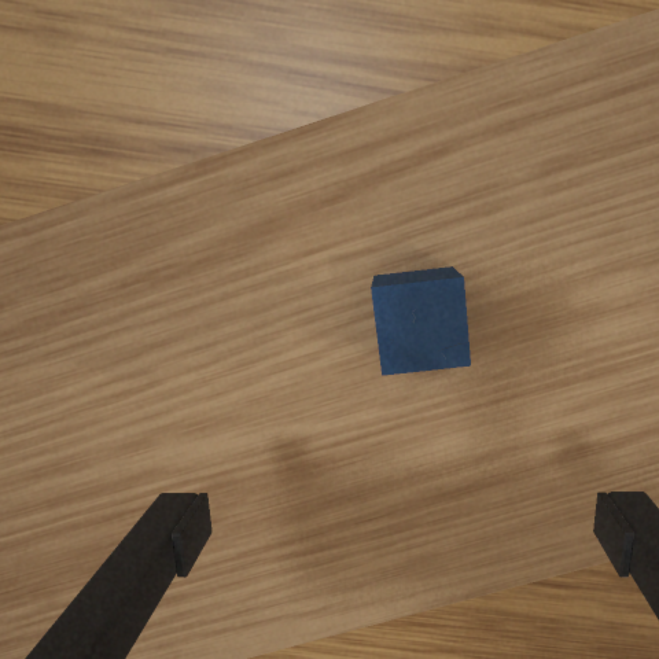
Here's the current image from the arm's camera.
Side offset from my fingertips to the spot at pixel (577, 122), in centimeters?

6.4 centimeters to the right to line up with the spot at pixel (577, 122).

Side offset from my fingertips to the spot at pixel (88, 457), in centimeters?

13.2 centimeters to the left to line up with the spot at pixel (88, 457).

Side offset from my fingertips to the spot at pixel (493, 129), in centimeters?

3.3 centimeters to the right to line up with the spot at pixel (493, 129).

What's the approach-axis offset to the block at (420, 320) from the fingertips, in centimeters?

Around 4.6 centimeters forward.

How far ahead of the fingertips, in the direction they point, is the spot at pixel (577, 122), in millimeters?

About 78 millimeters.

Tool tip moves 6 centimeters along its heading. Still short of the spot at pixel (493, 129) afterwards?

Yep.

